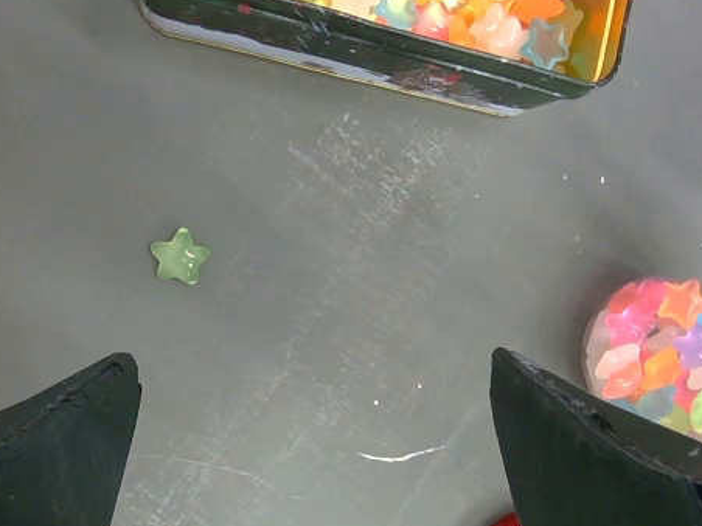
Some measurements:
Depth to pixel <81, 329>, please. Answer: about 224 millimetres
Distance of pixel <488, 270> from the lens? Answer: about 278 millimetres
what is distance between pixel <488, 270> and pixel <604, 10> Answer: about 112 millimetres
What's the distance to pixel <159, 249> from the camera position? Answer: about 231 millimetres
Work out how far pixel <196, 78> is from pixel <159, 249>. Answer: about 67 millimetres
Give the depth of pixel <198, 309> relative to the camera. Answer: about 237 millimetres
